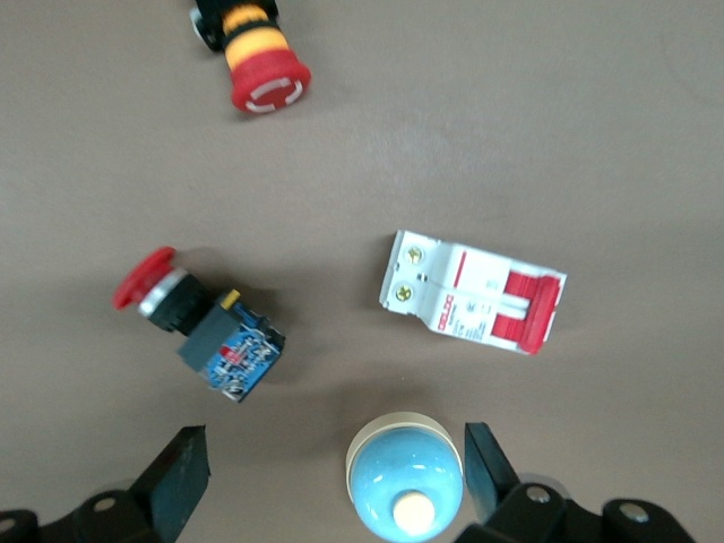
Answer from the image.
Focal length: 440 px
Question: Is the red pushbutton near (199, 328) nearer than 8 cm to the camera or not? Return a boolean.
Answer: false

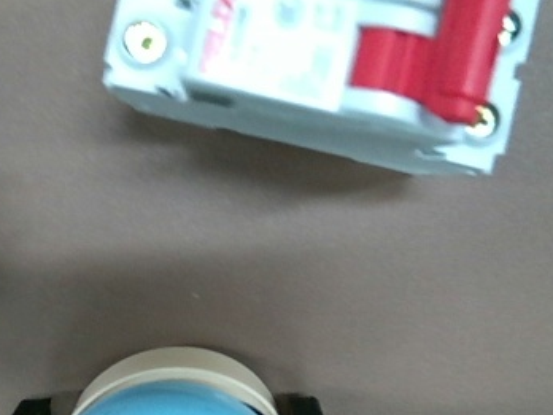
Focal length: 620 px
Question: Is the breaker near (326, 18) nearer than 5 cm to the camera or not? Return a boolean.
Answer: false

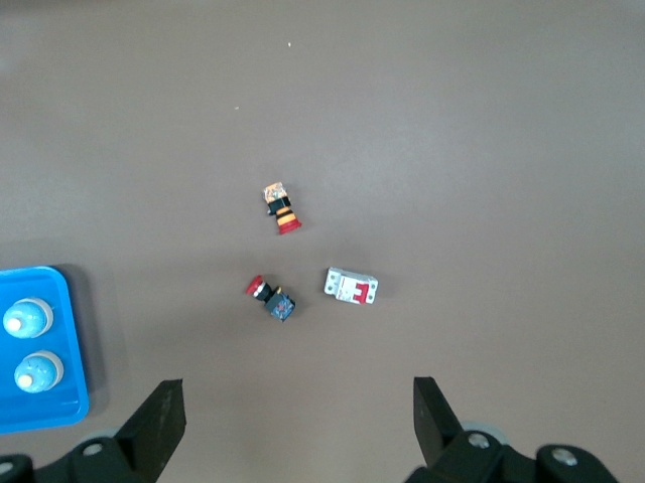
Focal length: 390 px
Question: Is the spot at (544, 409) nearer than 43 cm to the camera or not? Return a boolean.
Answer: false

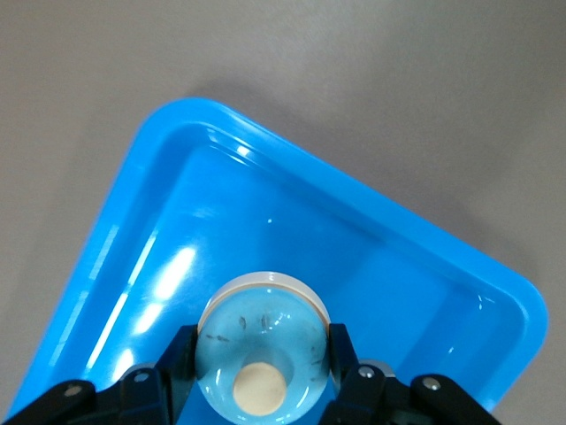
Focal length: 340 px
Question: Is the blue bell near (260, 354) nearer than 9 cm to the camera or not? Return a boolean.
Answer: false

